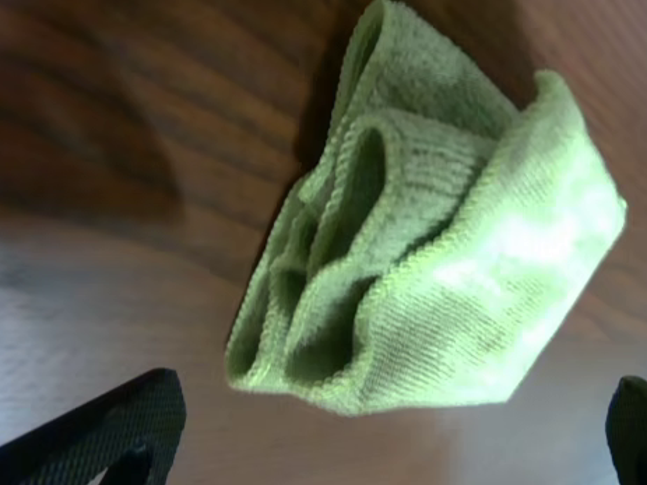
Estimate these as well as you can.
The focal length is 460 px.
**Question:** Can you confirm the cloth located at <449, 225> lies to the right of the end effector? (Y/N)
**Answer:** Y

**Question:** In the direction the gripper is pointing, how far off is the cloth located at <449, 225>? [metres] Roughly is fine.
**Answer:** 0.04 metres

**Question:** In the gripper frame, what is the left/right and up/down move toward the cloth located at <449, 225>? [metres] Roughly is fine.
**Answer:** 0.02 metres to the right, 0.02 metres up

